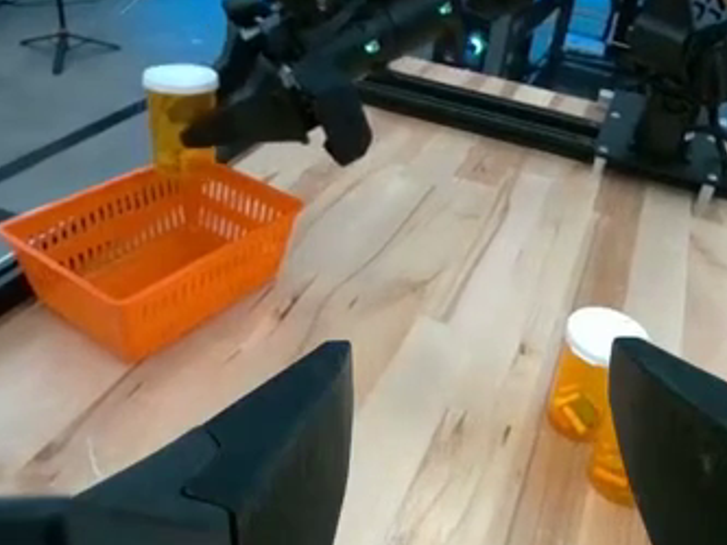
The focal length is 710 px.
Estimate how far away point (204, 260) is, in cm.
40.6
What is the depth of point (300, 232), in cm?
54.1
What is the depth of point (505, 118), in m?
0.751
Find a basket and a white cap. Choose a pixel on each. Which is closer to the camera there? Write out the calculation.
Basket: at (145, 251), depth ≈ 48.7 cm
White cap: at (597, 325), depth ≈ 38.2 cm
Comparison: 38.2 < 48.7
Answer: white cap
